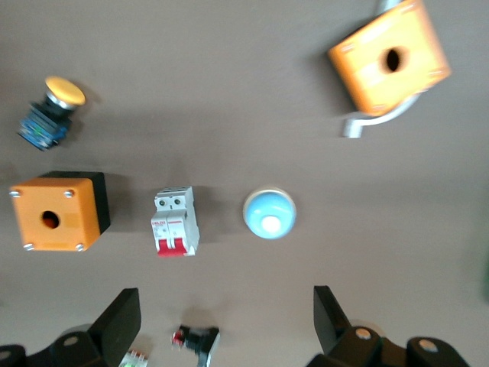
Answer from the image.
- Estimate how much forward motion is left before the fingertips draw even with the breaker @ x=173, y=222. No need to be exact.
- Roughly 16 cm
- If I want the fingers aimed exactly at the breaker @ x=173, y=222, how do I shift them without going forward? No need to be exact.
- 7 cm to the left, then 0 cm up
